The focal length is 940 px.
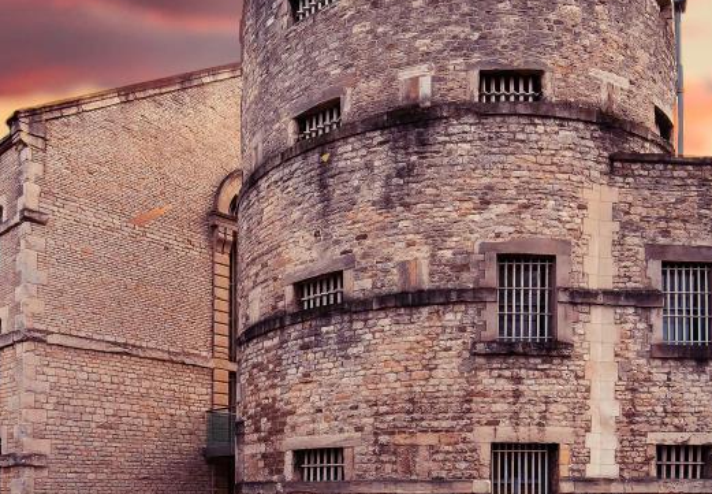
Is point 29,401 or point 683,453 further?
point 29,401

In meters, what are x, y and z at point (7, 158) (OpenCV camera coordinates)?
(-9.52, -2.44, 24.81)

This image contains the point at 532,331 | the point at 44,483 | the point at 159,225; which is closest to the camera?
the point at 532,331

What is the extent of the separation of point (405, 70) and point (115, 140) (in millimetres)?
11436

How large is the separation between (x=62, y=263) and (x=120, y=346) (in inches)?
117

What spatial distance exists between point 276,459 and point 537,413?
5.38 meters

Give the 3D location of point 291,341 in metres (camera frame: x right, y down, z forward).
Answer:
(-1.32, 1.91, 18.95)

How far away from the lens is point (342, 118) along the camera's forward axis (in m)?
18.8

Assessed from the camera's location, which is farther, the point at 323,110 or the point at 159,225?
the point at 159,225

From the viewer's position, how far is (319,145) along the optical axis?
742 inches

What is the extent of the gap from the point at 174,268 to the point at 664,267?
49.1 feet

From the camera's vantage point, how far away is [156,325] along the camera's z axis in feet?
88.9

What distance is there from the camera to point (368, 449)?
17.3 metres

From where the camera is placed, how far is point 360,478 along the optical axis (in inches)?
680

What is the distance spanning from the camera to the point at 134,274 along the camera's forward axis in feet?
87.3

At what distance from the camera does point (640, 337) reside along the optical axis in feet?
57.5

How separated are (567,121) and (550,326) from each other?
3808 mm

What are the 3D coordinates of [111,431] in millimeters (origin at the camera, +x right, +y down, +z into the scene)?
(-6728, 5072, 25156)

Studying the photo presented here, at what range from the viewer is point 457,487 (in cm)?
1659

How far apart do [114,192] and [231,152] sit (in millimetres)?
5132

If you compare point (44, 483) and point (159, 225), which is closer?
point (44, 483)

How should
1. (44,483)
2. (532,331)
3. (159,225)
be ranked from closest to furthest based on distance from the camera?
1. (532,331)
2. (44,483)
3. (159,225)

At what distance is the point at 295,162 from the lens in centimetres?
1934
